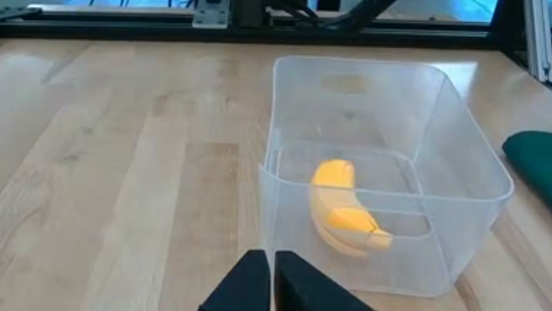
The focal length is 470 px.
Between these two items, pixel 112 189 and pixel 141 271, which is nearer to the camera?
pixel 141 271

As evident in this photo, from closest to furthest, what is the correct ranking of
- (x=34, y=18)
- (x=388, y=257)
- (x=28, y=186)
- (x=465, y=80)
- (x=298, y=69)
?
(x=388, y=257)
(x=28, y=186)
(x=298, y=69)
(x=465, y=80)
(x=34, y=18)

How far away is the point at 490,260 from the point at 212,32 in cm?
48.1

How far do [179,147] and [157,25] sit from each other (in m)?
0.315

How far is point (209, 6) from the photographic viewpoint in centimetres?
72.5

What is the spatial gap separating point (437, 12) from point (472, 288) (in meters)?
0.658

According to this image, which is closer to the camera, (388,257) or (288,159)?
(388,257)

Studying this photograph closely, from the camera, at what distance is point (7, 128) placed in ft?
1.425

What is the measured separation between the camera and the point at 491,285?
308mm

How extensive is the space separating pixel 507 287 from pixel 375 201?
0.120 meters

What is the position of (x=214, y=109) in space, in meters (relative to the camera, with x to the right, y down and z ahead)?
(-0.066, -0.048, 0.496)

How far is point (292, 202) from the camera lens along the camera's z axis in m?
0.272

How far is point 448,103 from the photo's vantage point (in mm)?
363

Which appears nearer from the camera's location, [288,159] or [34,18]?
[288,159]

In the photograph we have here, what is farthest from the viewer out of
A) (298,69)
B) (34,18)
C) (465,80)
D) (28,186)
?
(34,18)

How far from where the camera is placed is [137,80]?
54.6 cm

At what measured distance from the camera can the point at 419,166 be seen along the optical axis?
42.1 cm

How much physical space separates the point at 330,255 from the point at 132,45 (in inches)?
18.58

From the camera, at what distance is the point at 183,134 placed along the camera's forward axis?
446 millimetres

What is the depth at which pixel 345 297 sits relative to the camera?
0.080 m

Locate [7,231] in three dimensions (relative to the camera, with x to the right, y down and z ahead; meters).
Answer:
(-0.190, 0.053, 0.312)

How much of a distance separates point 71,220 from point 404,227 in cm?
22.9

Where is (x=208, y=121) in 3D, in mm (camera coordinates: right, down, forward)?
(-69, -34, 473)
